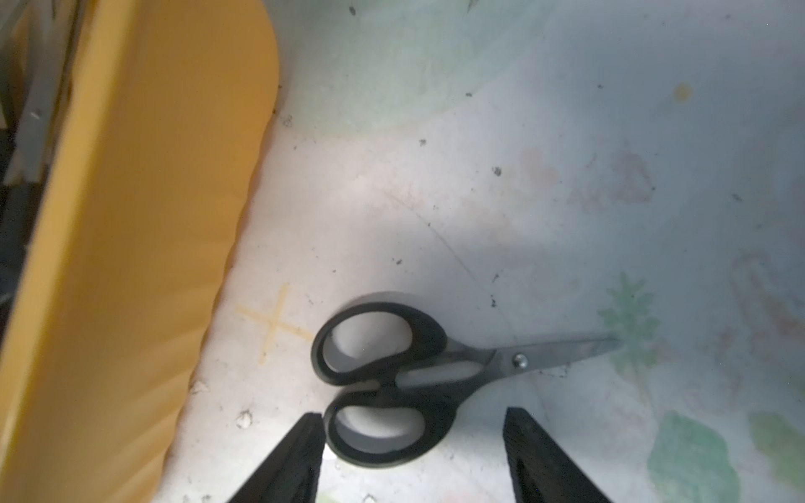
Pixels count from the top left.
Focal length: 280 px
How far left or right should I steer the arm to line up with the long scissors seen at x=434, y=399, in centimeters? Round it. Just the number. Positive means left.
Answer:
-1
